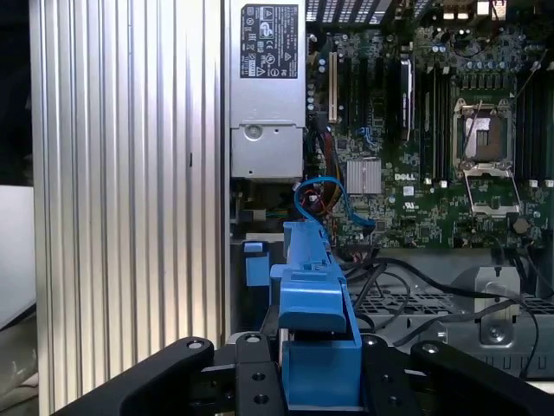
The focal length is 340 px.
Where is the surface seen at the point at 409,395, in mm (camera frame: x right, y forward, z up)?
(31, 80, -43)

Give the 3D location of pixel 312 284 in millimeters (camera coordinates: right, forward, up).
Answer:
(11, 108, -23)

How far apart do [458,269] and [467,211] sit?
0.262 ft

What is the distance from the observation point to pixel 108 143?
1.509 feet

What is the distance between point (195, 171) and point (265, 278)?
0.706 feet

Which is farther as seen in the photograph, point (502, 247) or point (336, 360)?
point (502, 247)

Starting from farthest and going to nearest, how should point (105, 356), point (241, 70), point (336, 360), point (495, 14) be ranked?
point (105, 356) → point (495, 14) → point (241, 70) → point (336, 360)

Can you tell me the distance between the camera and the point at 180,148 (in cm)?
46.3

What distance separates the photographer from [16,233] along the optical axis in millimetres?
559

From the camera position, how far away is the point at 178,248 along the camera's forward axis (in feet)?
1.528

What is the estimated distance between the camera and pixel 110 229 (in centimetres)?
46.3

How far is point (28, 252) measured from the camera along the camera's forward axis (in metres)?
0.551

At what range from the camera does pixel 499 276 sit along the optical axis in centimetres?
36.5

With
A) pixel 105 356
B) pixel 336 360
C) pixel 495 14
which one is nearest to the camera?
pixel 336 360

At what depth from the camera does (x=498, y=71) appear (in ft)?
1.436

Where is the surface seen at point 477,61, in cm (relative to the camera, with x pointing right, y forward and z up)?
(25.9, 43.6, 19.4)

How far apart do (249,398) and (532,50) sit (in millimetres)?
553

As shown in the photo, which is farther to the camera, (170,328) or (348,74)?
(170,328)

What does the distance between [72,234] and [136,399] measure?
0.455 meters

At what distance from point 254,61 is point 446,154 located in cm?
27.7

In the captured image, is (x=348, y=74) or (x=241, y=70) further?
(x=348, y=74)

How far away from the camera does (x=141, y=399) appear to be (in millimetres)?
83

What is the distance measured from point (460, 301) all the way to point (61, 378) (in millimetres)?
532
